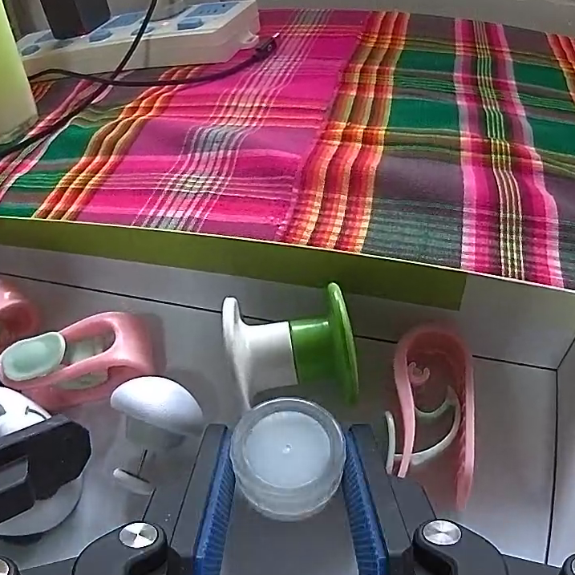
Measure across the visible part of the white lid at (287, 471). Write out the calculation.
Physical span ≈ 3.0 cm
Edges: (287, 398), (287, 520)
Span in pixels = 520 - 398 = 122 px
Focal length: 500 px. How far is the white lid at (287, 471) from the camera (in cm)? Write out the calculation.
Distance = focal length · physical span / span in pixels = 500 · 3.0 / 122 = 12.3 cm
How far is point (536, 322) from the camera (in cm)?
12.2
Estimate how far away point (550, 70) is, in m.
0.265
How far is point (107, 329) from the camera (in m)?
0.141
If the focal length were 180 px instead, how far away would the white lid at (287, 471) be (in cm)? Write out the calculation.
Distance = focal length · physical span / span in pixels = 180 · 3.0 / 122 = 4.4 cm
